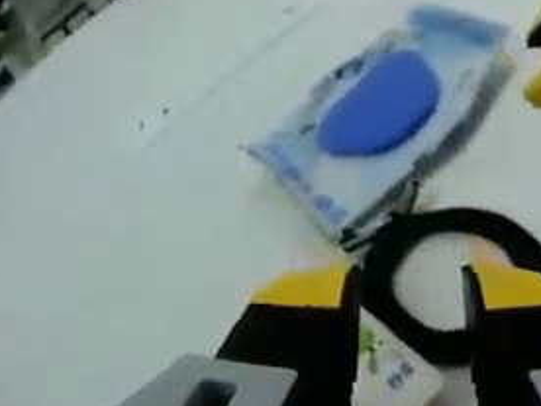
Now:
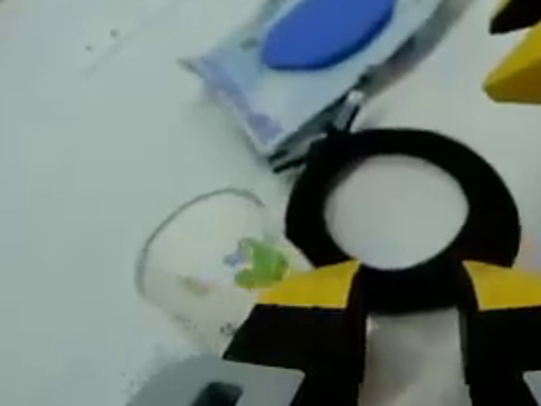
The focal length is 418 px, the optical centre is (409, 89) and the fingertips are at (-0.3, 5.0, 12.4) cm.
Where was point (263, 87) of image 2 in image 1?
[324, 171]
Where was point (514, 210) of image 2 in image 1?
out of view
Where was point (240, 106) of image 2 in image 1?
[304, 190]
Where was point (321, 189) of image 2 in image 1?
[389, 267]
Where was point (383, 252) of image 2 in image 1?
[443, 316]
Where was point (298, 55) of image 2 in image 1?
[354, 141]
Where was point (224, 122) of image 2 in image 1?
[292, 208]
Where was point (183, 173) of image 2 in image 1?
[256, 254]
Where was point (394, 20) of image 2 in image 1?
[441, 107]
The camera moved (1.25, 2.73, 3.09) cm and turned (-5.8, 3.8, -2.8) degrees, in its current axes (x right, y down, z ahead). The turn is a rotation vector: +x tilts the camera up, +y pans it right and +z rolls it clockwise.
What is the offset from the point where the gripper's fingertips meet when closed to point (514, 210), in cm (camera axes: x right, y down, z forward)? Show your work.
In image 1: out of view, so can't triangulate
Depth ~ 18.8 cm
Right of the camera ~ 5.0 cm
Down from the camera ~ 5.8 cm
From the fingertips = (right, down, depth) - fingertips = (5.0, 5.8, 18.8) - (-0.3, 5.0, 12.4) = (5.3, 0.8, 6.4) cm
Between the fingers? no
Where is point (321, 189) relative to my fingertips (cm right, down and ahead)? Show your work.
In image 1: (389, 267)
Lens distortion: significant, but it mostly cancels in the depth
Without the rotation = (389, 267) rotated by (5.8, -3.8, 2.8) degrees = (355, 218)
Shift in x = 355 - 321 = 34 px
Pixels from centre = 355 - 409 = -54 px
Depth = (focal length * move right - pixels from centre * move ahead) / shift = (418 * 1.25 - (-54) * 3.09) / 34 = (522.5 - (-166.86)) / 34 = 689.36 / 34 = 20.3 cm
Right of the camera ~ -4.4 cm
Down from the camera ~ 5.0 cm
From the fingertips = (right, down, depth) - fingertips = (-4.4, 5.0, 20.3) - (-0.3, 5.0, 12.4) = (-4.1, 0.0, 7.9) cm
Between the fingers? no
